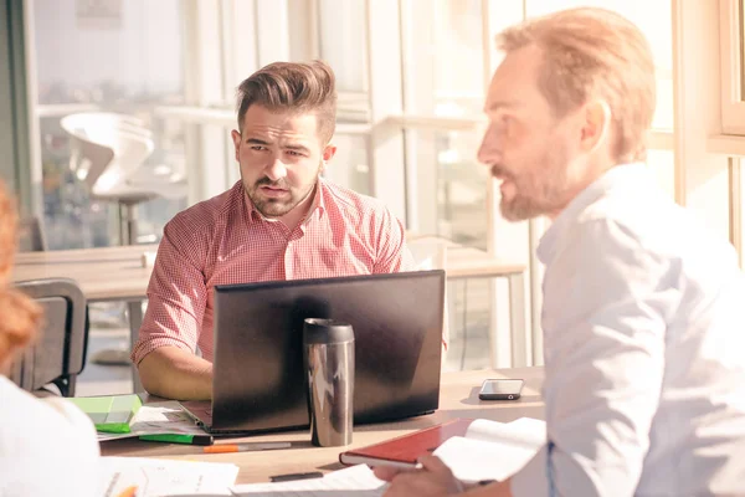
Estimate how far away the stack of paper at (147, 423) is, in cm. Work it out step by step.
Opposite edges: (97, 437), (209, 433)
True size across the line of sight ~ 17.6 cm
Size in pixels = sqrt((209 - 97)**2 + (437 - 433)**2) = 112 px
Focal length ~ 1790 px
Depth = focal length * true size / size in pixels = 1790 * 17.6 / 112 = 281.3 cm
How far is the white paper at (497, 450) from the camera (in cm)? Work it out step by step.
Opposite edges: (433, 452), (540, 448)
True size across the line of sight ~ 15.8 cm
Size in pixels = sqrt((540 - 433)**2 + (452 - 448)**2) = 107 px
Depth = focal length * true size / size in pixels = 1790 * 15.8 / 107 = 264.3 cm
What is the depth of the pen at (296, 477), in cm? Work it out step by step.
Opposite edges: (269, 479), (323, 474)
True size across the line of sight ~ 7.8 cm
Size in pixels = sqrt((323 - 269)**2 + (479 - 474)**2) = 54 px
Depth = focal length * true size / size in pixels = 1790 * 7.8 / 54 = 258.6 cm
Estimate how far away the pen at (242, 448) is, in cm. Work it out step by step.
Opposite edges: (203, 449), (291, 446)
True size across the line of sight ~ 13.3 cm
Size in pixels = sqrt((291 - 203)**2 + (449 - 446)**2) = 88 px
Depth = focal length * true size / size in pixels = 1790 * 13.3 / 88 = 270.5 cm
